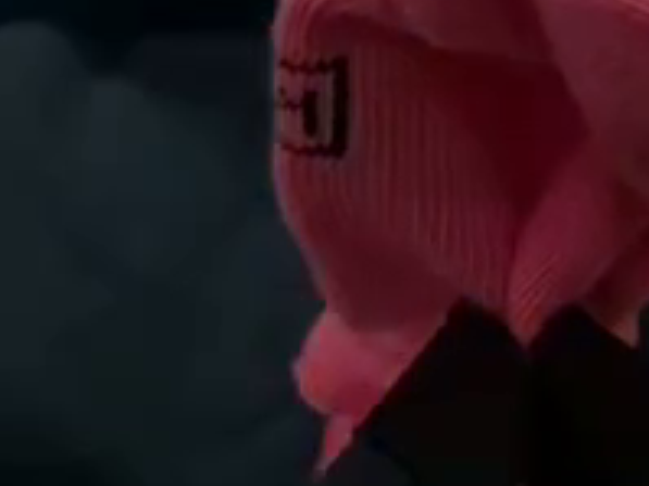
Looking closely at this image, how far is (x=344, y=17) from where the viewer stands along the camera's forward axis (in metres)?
0.10

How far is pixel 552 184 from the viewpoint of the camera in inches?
4.22

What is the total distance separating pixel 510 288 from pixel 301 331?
22.3 cm

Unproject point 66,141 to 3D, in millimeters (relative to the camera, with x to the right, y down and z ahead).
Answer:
(-74, -30, 313)

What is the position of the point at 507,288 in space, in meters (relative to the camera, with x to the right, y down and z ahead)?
(0.019, 0.005, 0.111)

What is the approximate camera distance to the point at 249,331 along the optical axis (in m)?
0.32

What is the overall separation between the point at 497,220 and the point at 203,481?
21.9cm

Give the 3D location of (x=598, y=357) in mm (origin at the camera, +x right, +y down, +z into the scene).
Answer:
(23, 10, 89)

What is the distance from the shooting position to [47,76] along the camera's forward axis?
317mm

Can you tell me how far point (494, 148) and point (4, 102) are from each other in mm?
232

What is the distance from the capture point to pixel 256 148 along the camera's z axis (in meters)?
0.34

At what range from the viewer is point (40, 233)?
0.30 m

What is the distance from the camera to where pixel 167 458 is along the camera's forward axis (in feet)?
1.01

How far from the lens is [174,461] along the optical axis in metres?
0.31

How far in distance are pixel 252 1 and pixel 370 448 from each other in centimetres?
37.0

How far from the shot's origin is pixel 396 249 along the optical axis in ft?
0.37
